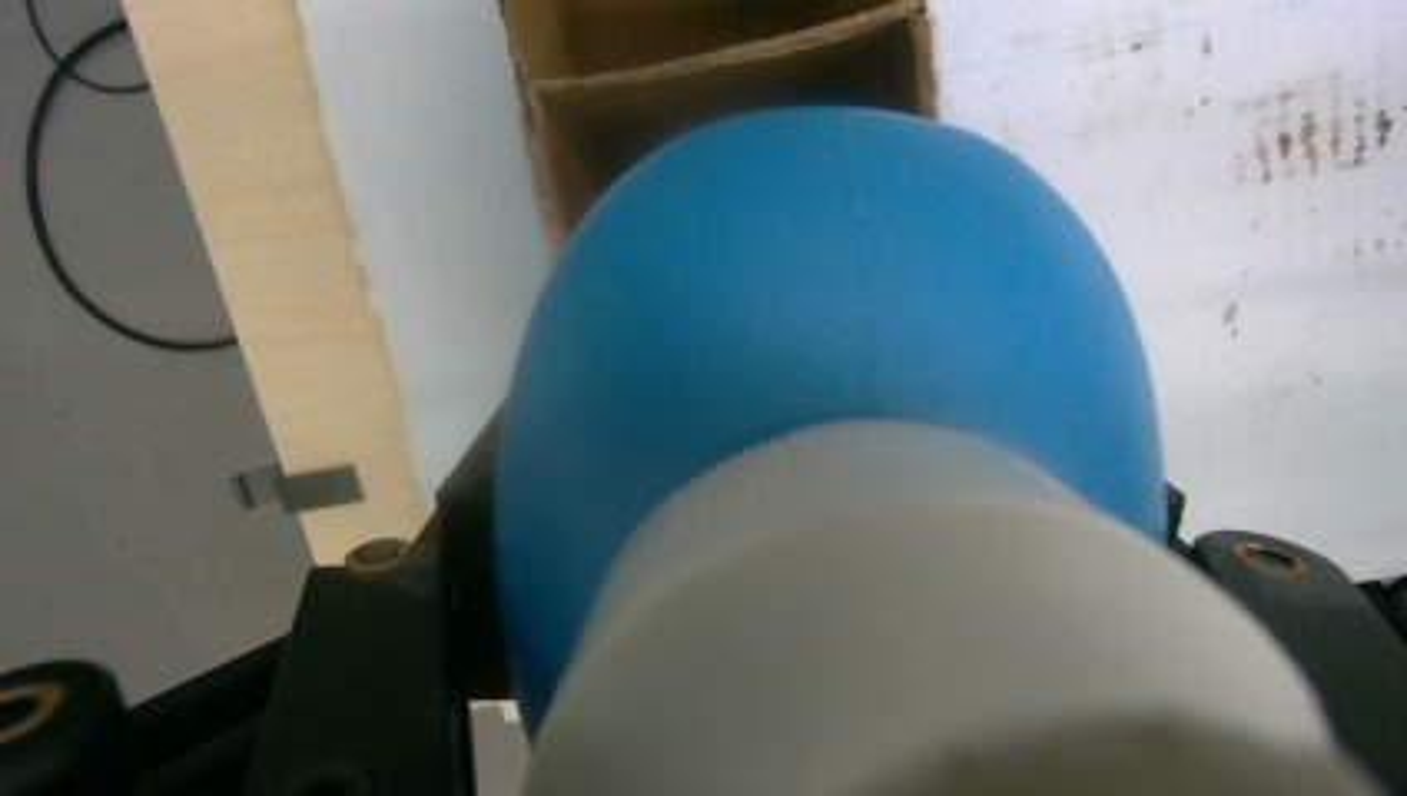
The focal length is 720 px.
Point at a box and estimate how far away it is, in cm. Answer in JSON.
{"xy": [715, 67], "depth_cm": 17.4}
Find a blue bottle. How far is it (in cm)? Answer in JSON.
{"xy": [831, 300], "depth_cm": 8.2}
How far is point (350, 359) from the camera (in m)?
0.372
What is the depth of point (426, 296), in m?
0.353
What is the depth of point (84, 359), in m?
1.045
